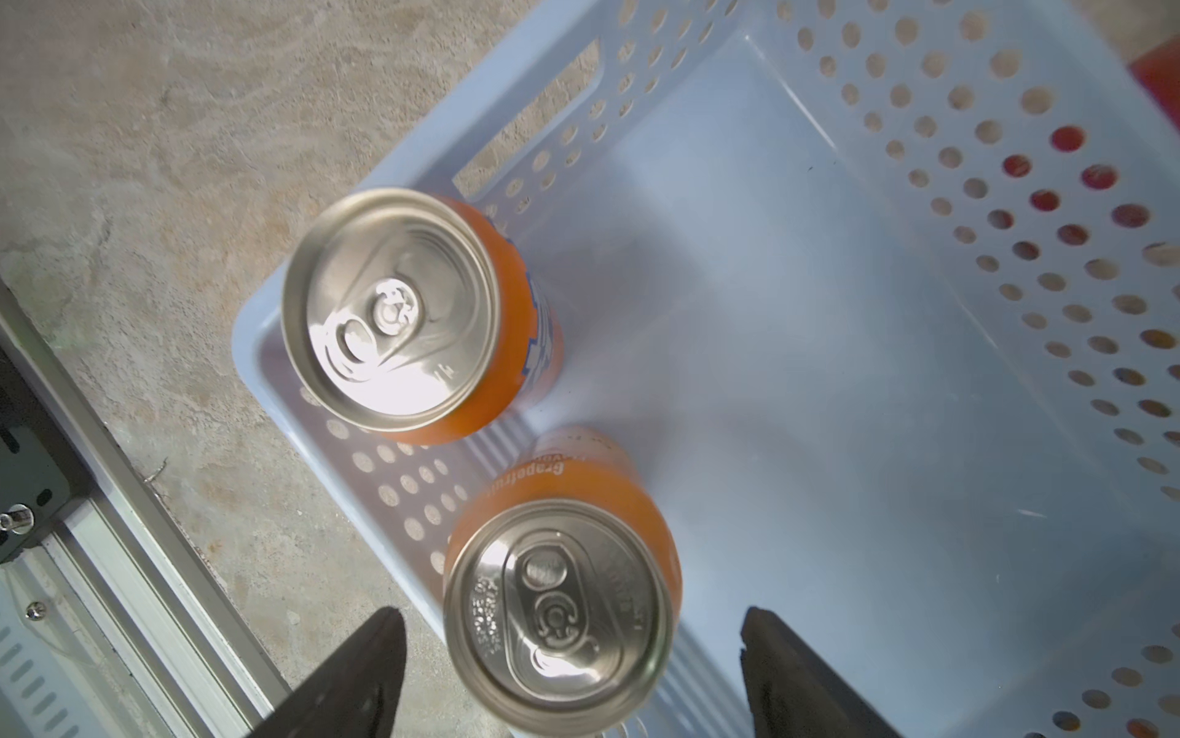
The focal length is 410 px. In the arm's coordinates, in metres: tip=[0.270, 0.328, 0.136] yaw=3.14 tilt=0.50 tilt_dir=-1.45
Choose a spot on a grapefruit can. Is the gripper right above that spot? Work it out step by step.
Grapefruit can: at (562, 601)
Where the gripper would land: (575, 621)
Error right in the image: about -0.003 m
Error up in the image: about 0.005 m
Image right, in the arm's axes = (cos(yaw), sin(yaw)) = (cos(3.14), sin(3.14)) = (-1.000, 0.002)
Image up, in the arm's axes = (-sin(yaw), cos(yaw)) = (-0.002, -1.000)
Move = error right * image right + error up * image up = -0.003 * (-1.000, 0.002) + 0.005 * (-0.002, -1.000) = (0.003, -0.005) m
Target = tip + move = (0.270, 0.328) + (0.003, -0.005) = (0.273, 0.323) m
Length of the move = sqrt(0.003^2 + (-0.005)^2) = 0.006 m
Lined up (within 0.02 m)? 0.006 < 0.02, so yes
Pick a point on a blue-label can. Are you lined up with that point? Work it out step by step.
Blue-label can: at (390, 307)
Where the gripper would land: (575, 621)
Error right in the image: about -0.045 m
Error up in the image: about 0.070 m
Image right, in the arm's axes = (cos(yaw), sin(yaw)) = (cos(3.14), sin(3.14)) = (-1.000, 0.002)
Image up, in the arm's axes = (-sin(yaw), cos(yaw)) = (-0.002, -1.000)
Move = error right * image right + error up * image up = -0.045 * (-1.000, 0.002) + 0.070 * (-0.002, -1.000) = (0.045, -0.070) m
Target = tip + move = (0.270, 0.328) + (0.045, -0.070) = (0.315, 0.258) m
Length of the move = sqrt(0.045^2 + (-0.070)^2) = 0.083 m
Lined up (within 0.02 m)? 0.083 >= 0.02, so no
